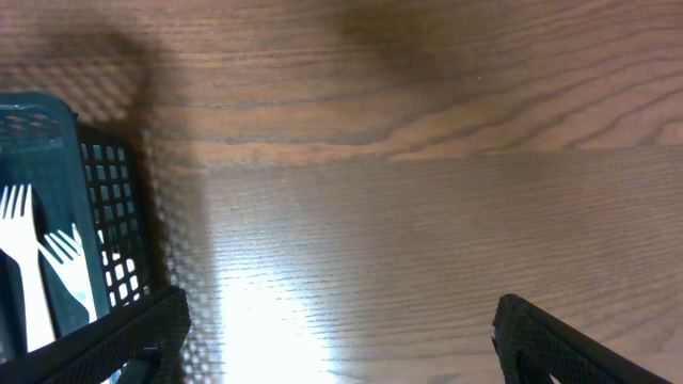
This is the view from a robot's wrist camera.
pixel (x=213, y=160) depth from viewpoint: 26.3 cm.
pixel (x=603, y=188) depth (from camera): 28.5 cm.
pixel (x=200, y=291) depth (from camera): 27.0 cm.
